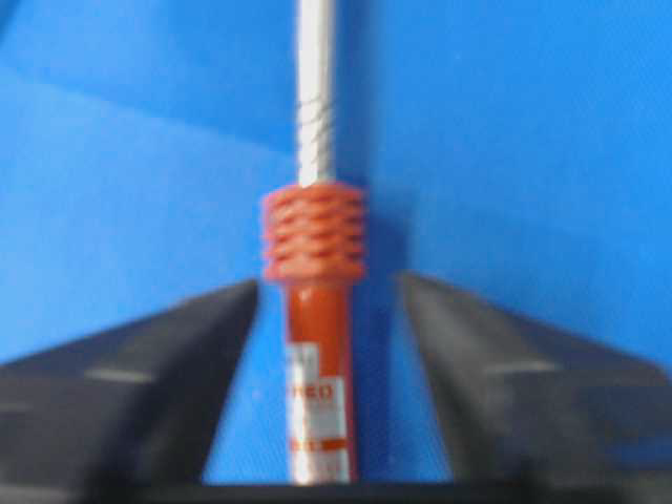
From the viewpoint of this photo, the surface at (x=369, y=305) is 170 millimetres away.
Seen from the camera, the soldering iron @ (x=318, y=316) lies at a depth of 150 millimetres.
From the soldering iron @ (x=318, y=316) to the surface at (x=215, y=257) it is 43 millimetres.
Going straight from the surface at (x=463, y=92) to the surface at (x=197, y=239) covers 79 millimetres.
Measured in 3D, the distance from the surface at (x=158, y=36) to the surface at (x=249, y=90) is 33 millimetres.
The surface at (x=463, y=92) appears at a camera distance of 177 millimetres.
